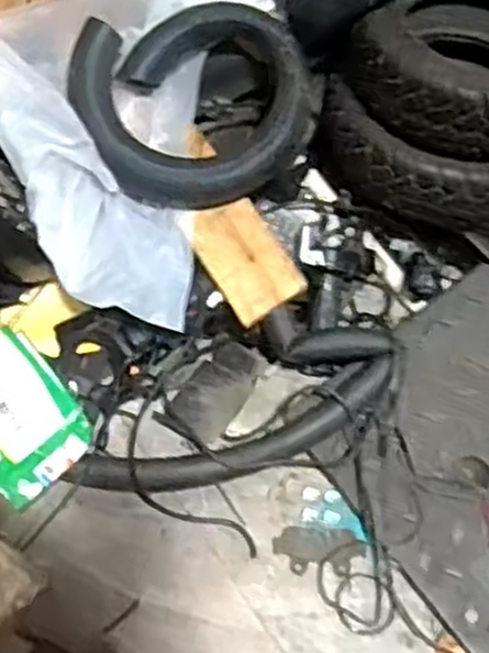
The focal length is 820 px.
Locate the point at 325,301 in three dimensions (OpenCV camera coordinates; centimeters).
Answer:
(8.0, -2.5, 83.2)

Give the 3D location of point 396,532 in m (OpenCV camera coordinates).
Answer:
(0.136, 0.185, 0.769)

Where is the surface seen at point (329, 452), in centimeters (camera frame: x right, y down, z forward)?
(8.0, 11.9, 80.4)

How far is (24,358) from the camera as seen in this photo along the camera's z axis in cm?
75.9

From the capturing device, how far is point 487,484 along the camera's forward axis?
0.77m

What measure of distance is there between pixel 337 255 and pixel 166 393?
0.22 metres

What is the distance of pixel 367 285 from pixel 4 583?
0.62 meters

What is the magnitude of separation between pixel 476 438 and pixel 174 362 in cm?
29.4

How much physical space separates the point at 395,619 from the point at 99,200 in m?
0.46

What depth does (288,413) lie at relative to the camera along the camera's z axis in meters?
0.81

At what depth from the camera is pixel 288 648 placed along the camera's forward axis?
28.76 inches

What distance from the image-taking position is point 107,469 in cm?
75.1

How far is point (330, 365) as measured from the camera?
31.84 inches

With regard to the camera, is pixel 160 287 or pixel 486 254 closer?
pixel 160 287

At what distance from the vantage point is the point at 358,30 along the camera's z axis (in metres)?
0.76

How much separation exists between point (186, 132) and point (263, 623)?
0.45 metres

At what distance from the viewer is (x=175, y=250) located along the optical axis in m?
0.79

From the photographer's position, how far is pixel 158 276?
2.527 feet

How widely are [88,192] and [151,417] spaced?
226mm
